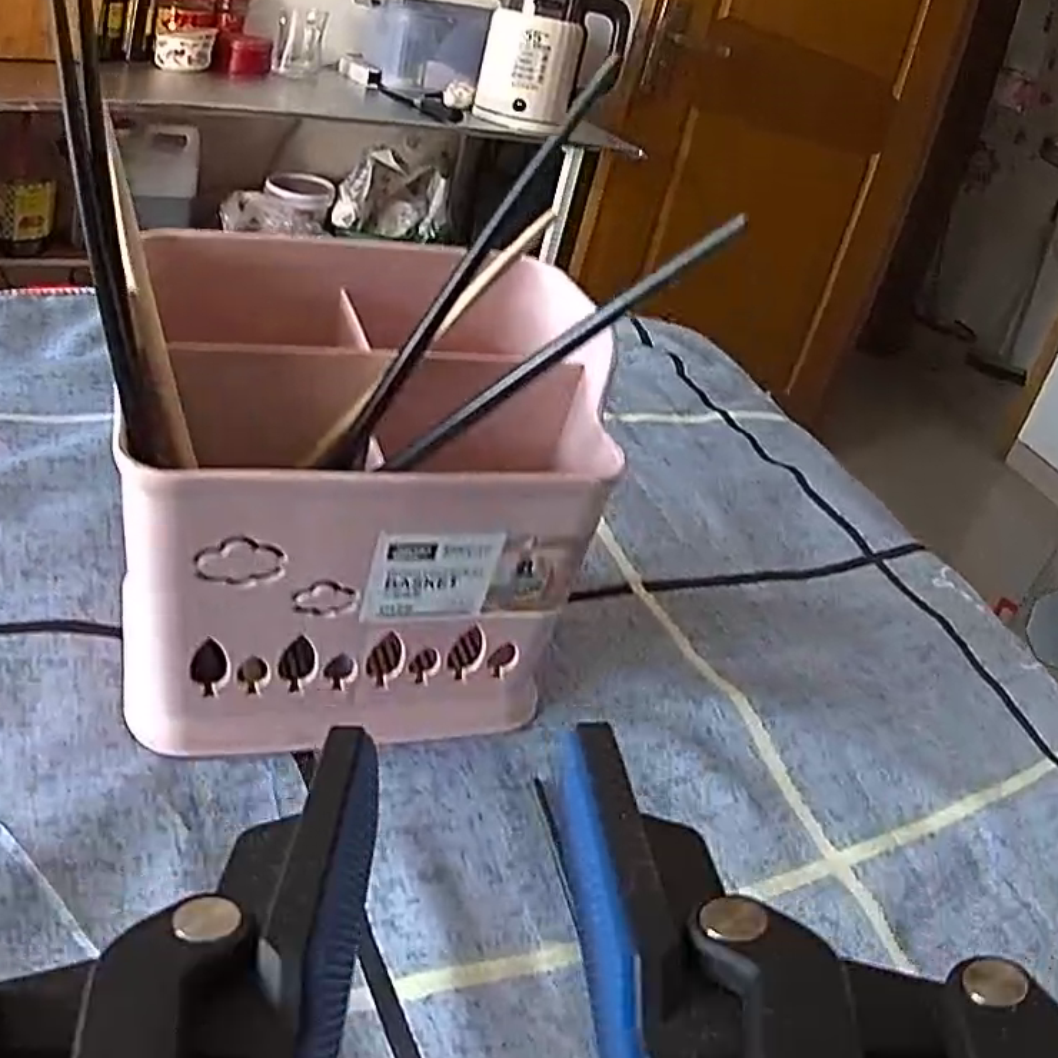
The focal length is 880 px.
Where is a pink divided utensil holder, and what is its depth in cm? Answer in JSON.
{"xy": [289, 602], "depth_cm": 24.8}
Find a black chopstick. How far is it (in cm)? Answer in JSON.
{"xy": [584, 330], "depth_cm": 19.9}
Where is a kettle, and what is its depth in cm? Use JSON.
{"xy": [535, 47], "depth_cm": 113.3}
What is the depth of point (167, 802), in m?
0.249
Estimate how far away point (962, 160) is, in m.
2.792
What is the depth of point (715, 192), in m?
1.506
